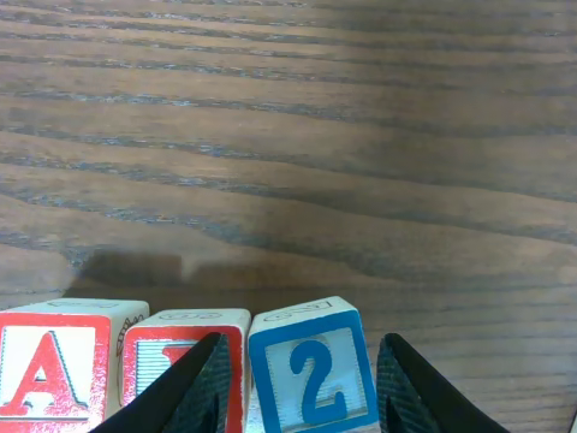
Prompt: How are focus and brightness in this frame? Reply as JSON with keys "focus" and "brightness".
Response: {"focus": "mostly sharp", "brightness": "moderate"}

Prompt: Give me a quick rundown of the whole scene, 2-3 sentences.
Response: Three painted toy blocks sit side by side at the bottom left of a dark wood-grain surface, two with red faces and one with a blue face. Two black gripper fingers are positioned around the blue-faced one. The rest of the surface is mostly empty, apart from a sliver of something at the lower right edge.

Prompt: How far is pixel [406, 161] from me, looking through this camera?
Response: 0.134 m

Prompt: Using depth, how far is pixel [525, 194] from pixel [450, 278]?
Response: 0.041 m

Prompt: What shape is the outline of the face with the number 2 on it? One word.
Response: Square

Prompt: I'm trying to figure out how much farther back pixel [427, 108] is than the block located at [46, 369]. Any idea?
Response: 0.041 m

